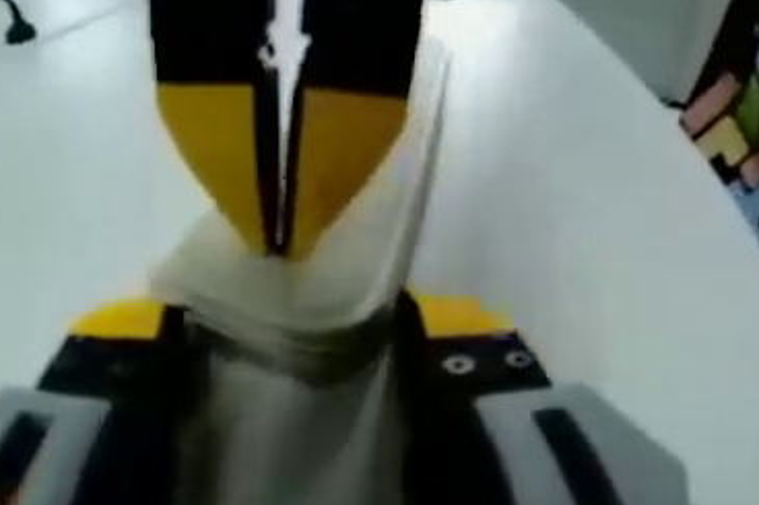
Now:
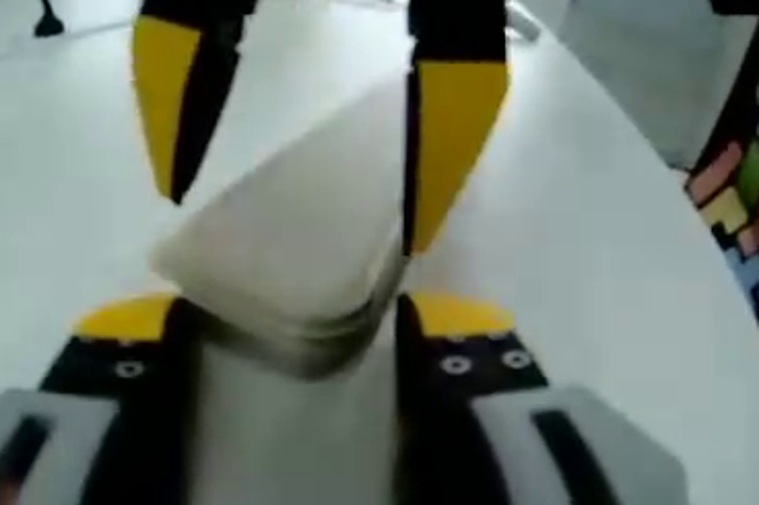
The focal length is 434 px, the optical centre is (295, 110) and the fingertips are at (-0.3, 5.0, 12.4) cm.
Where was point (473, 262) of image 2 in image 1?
[475, 238]
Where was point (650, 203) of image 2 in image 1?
[650, 153]
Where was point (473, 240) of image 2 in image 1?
[474, 213]
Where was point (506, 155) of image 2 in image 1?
[497, 117]
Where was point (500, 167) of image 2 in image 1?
[496, 130]
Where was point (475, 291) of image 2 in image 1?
[480, 269]
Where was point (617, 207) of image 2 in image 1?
[620, 160]
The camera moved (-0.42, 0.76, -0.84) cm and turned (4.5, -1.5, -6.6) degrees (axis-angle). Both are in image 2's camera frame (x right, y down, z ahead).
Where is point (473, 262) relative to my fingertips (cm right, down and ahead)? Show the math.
In image 1: (475, 238)
Lens distortion: too large to triangulate
Depth by eye ≈ 15.4 cm
Right of the camera ≈ 7.0 cm
Down from the camera ≈ 6.0 cm
Offset = (right, down, depth) − fingertips = (7.0, 6.0, 15.4) − (-0.3, 5.0, 12.4) = (7.3, 1.0, 3.0) cm
Would closing now pinch that exact spot? no
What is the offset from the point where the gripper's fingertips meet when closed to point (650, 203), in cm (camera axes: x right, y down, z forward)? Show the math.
In image 1: (650, 153)
Lens distortion: too large to triangulate
Depth by eye ≈ 19.9 cm
Right of the camera ≈ 22.3 cm
Down from the camera ≈ 5.8 cm
Offset = (right, down, depth) − fingertips = (22.3, 5.8, 19.9) − (-0.3, 5.0, 12.4) = (22.6, 0.8, 7.5) cm
Would closing now pinch that exact spot? no
